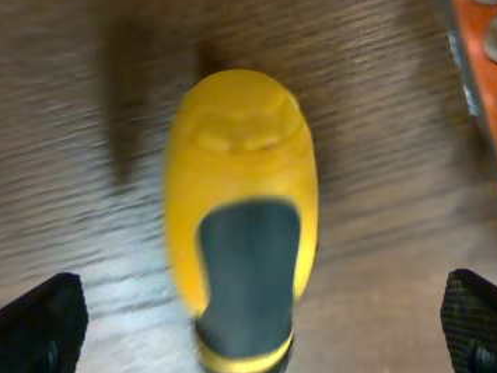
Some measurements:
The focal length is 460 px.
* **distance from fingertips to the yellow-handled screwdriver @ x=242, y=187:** 0.034 metres
